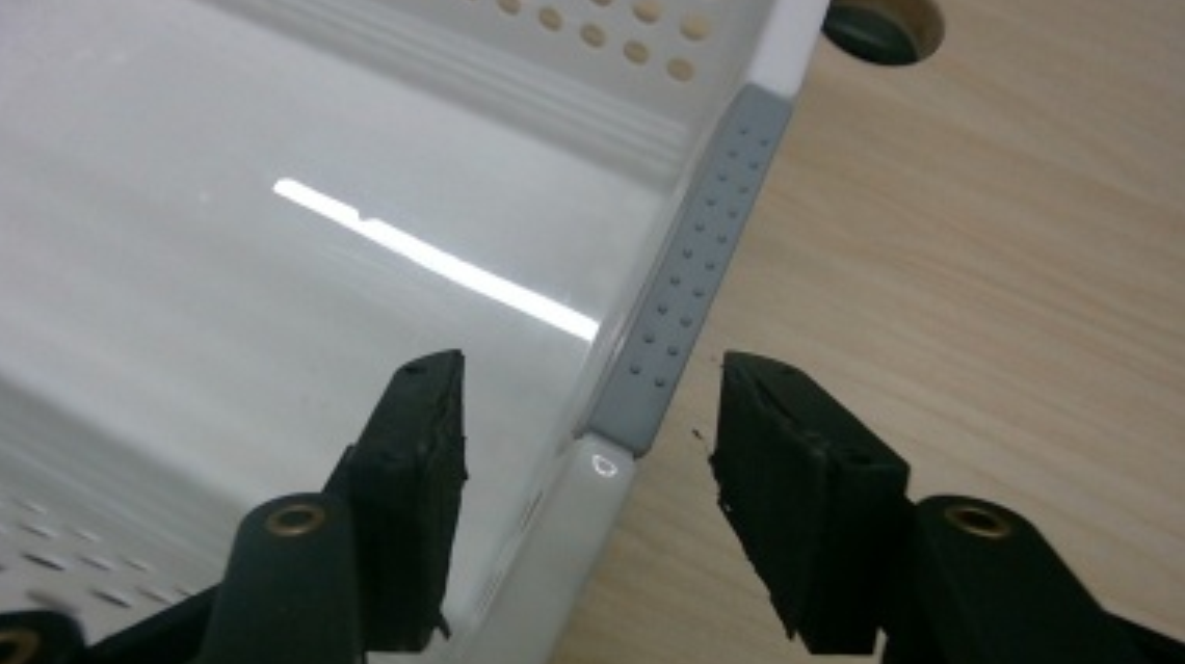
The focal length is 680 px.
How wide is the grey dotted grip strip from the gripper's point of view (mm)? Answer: Around 11 millimetres.
